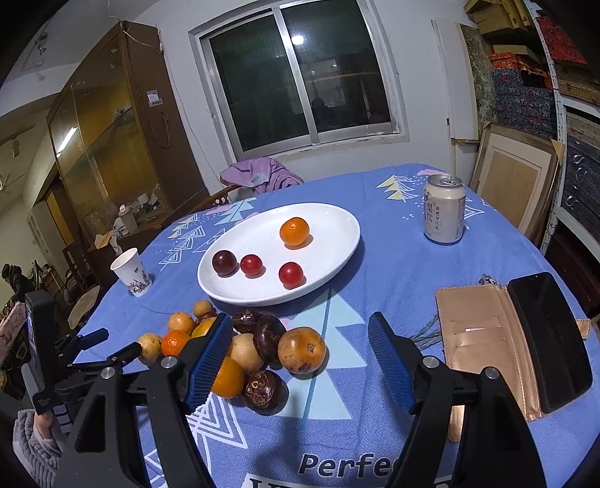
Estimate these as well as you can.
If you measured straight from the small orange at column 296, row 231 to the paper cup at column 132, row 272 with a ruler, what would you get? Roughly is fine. 0.33 meters
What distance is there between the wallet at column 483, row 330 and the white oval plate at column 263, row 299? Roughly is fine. 0.23 meters
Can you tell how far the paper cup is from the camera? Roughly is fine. 0.36 meters
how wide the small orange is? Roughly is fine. 0.05 meters
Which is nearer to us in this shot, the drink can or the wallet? the wallet
